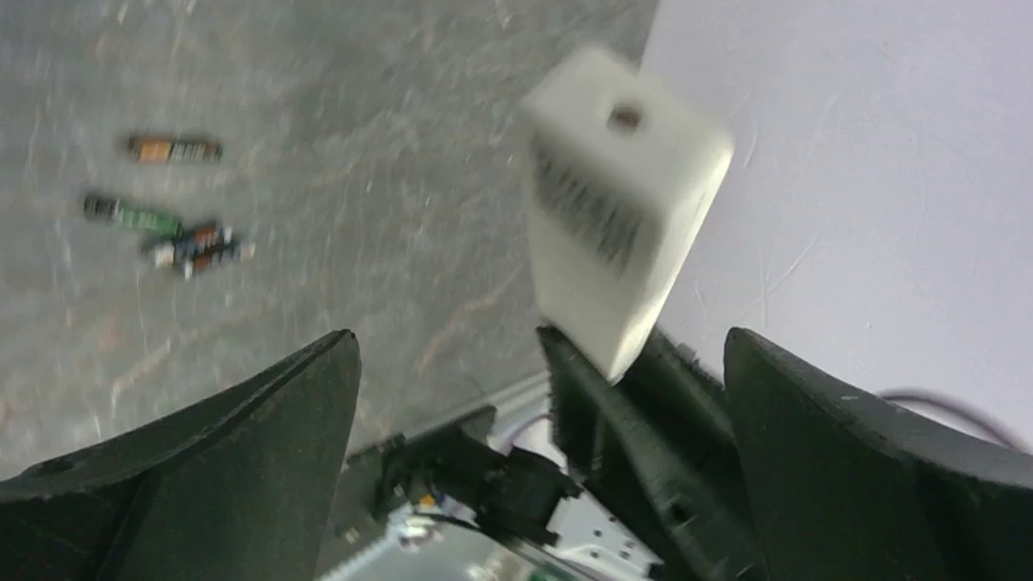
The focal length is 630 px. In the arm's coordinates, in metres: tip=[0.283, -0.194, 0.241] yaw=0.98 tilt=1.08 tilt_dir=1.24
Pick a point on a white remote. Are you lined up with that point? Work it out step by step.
White remote: at (625, 152)
Going straight down, the gripper lands at: (8, 133)
Error right in the image: about -0.005 m, after correcting for the viewing angle (in raw pixels, the point is right of the landing spot)
Error up in the image: about 0.058 m, after correcting for the viewing angle (in raw pixels, the point is below the landing spot)
Image right, in the arm's axes = (cos(yaw), sin(yaw)) = (cos(0.98), sin(0.98)) = (0.557, 0.830)
Image up, in the arm's axes = (-sin(yaw), cos(yaw)) = (-0.830, 0.557)
Move = error right * image right + error up * image up = -0.005 * (0.557, 0.830) + 0.058 * (-0.830, 0.557) = (-0.051, 0.028) m
Target = tip + move = (0.283, -0.194) + (-0.051, 0.028) = (0.232, -0.166) m
Distance to move = sqrt((-0.051)^2 + 0.028^2) = 0.058 m
Lined up (within 0.02 m)? 0.058 >= 0.02, so no
